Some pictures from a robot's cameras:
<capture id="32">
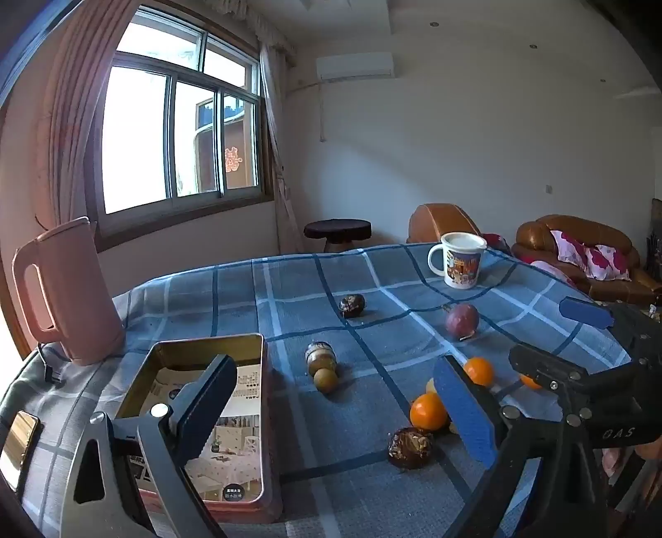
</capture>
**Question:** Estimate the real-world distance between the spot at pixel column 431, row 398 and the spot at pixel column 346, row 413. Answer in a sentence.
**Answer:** Going straight from the spot at pixel column 431, row 398 to the spot at pixel column 346, row 413 covers 8 centimeters.

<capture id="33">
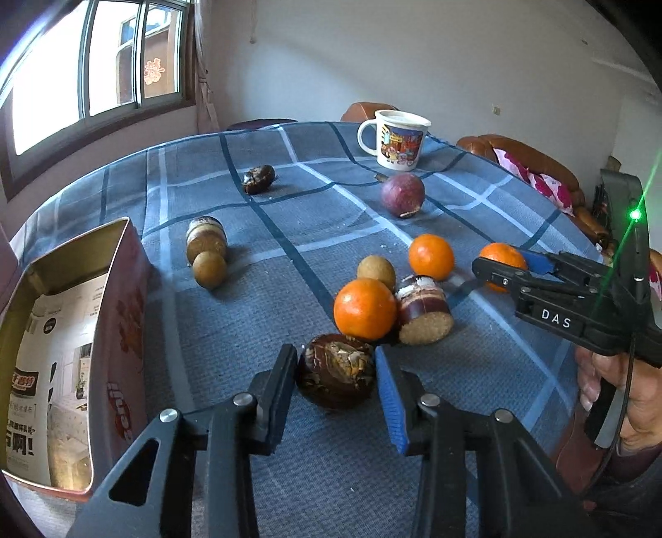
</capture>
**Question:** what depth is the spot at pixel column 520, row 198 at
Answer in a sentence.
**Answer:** The spot at pixel column 520, row 198 sits 29 centimeters from the camera.

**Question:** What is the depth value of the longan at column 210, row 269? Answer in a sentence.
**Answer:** The range from the camera to the longan at column 210, row 269 is 16 centimeters.

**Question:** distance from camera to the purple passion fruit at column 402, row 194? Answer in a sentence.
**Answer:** Looking through the camera, the purple passion fruit at column 402, row 194 is about 24 centimeters away.

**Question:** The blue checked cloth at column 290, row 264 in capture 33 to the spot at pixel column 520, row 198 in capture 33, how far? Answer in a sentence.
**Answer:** The spot at pixel column 520, row 198 in capture 33 lies at a distance from the blue checked cloth at column 290, row 264 in capture 33 of about 36 centimeters.

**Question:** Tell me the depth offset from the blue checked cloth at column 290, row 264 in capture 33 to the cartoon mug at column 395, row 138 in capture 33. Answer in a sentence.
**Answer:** From the camera, the cartoon mug at column 395, row 138 in capture 33 is more distant than the blue checked cloth at column 290, row 264 in capture 33 by 17 centimeters.

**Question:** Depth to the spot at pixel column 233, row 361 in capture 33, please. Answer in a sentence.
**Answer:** The camera sees the spot at pixel column 233, row 361 in capture 33 at a depth of 13 centimeters.

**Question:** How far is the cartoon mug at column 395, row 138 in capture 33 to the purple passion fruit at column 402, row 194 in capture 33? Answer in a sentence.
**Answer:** The distance of the cartoon mug at column 395, row 138 in capture 33 from the purple passion fruit at column 402, row 194 in capture 33 is about 19 centimeters.

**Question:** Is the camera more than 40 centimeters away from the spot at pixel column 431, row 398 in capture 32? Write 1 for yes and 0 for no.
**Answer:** 0

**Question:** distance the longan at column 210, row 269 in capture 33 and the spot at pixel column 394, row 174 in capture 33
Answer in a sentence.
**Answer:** The real-world distance between the longan at column 210, row 269 in capture 33 and the spot at pixel column 394, row 174 in capture 33 is approximately 34 centimeters.

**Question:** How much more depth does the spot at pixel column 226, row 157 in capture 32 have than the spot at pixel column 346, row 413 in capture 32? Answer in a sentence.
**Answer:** Seen from the camera, the spot at pixel column 226, row 157 in capture 32 lies further off than the spot at pixel column 346, row 413 in capture 32 by about 158 centimeters.

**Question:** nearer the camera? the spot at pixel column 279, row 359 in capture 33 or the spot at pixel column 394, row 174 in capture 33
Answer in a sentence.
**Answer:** Of the spot at pixel column 279, row 359 in capture 33 and the spot at pixel column 394, row 174 in capture 33, the lower depth value goes to the spot at pixel column 279, row 359 in capture 33.

